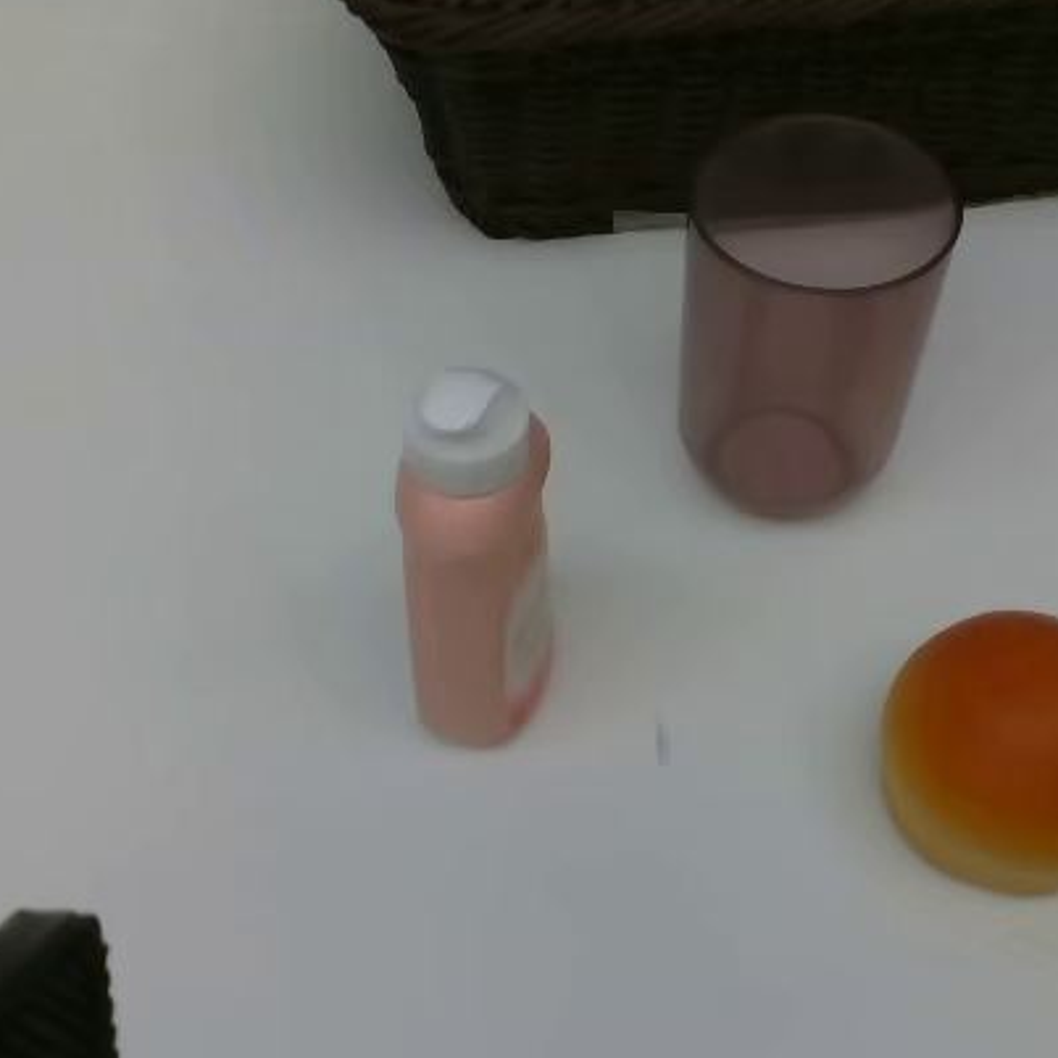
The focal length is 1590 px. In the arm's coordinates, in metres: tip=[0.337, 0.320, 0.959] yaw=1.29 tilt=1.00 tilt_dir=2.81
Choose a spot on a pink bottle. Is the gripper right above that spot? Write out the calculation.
Pink bottle: pixel (477, 567)
Spot straight below the gripper: below the picture
Offset right in the picture ≈ -0.011 m
Offset up in the picture ≈ 0.153 m
Picture right, in the arm's axes = (cos(yaw), sin(yaw)) = (cos(1.29), sin(1.29)) = (0.277, 0.961)
Picture up, in the arm's axes = (-sin(yaw), cos(yaw)) = (-0.961, 0.277)
Move = offset right · picture right + offset up · picture up = -0.011 · (0.277, 0.961) + 0.153 · (-0.961, 0.277) = (-0.150, 0.032) m
Goal = tip + move = (0.337, 0.320) + (-0.150, 0.032) = (0.187, 0.352) m
Distance to move = √((-0.150)² + 0.032²) = 0.153 m
Lined up (within 0.02 m)? 0.153 ≥ 0.02, so no
